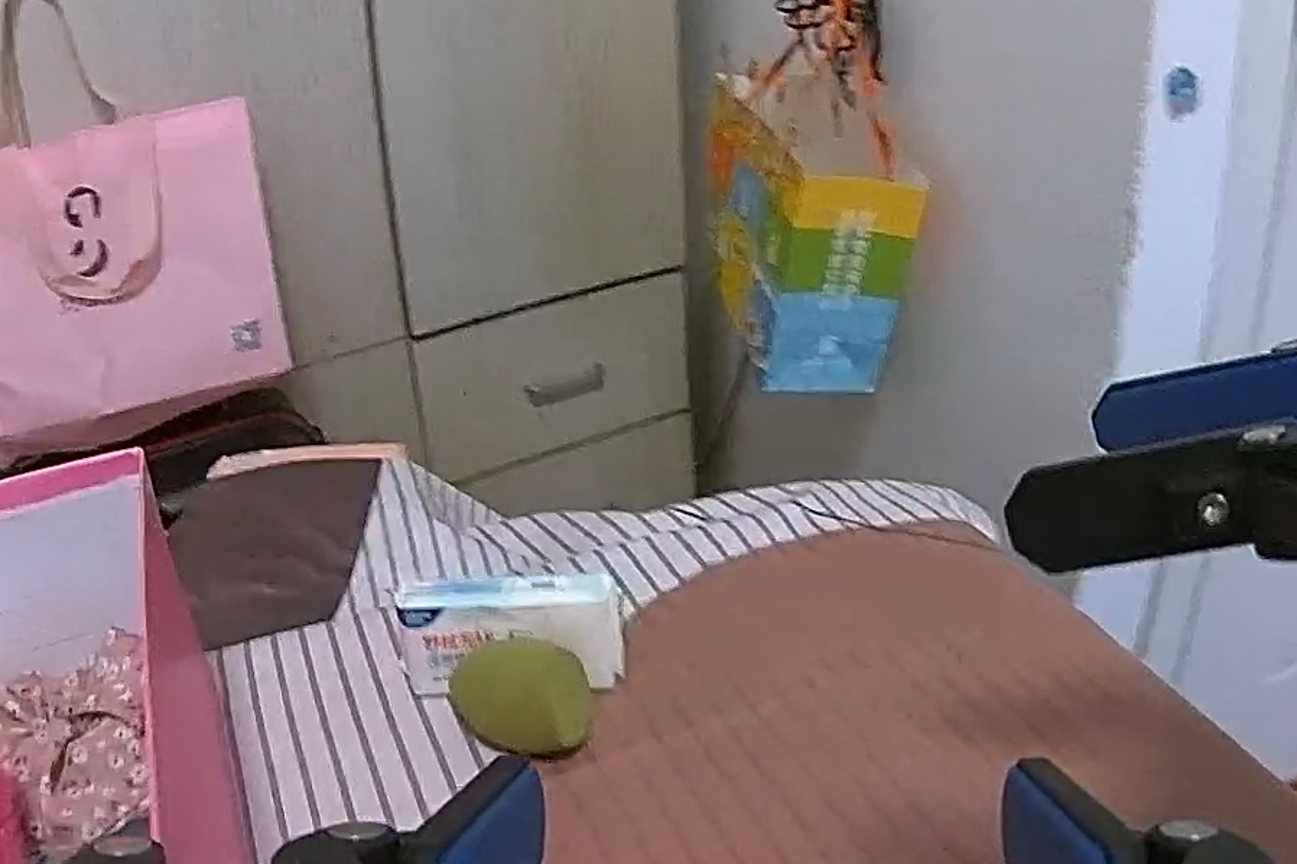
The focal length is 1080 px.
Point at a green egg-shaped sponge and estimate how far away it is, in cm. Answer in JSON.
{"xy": [520, 694], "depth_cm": 36.2}
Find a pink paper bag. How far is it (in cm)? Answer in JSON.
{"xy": [103, 276], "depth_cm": 78.1}
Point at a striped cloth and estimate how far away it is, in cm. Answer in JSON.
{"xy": [335, 740], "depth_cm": 38.1}
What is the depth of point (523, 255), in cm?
115.1
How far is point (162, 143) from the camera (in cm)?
79.3
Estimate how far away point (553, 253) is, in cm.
117.3
